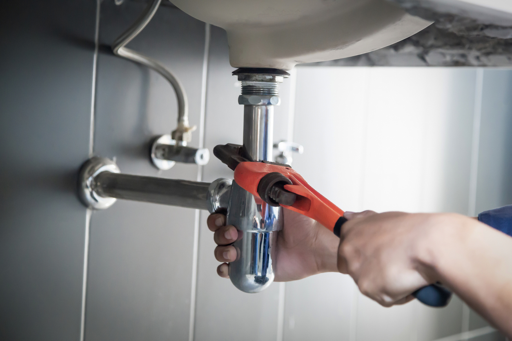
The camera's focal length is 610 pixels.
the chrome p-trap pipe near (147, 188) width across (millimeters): 34
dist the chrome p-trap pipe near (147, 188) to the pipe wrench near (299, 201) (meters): 0.299
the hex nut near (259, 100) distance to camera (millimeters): 707
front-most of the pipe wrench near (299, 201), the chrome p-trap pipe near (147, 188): pipe wrench
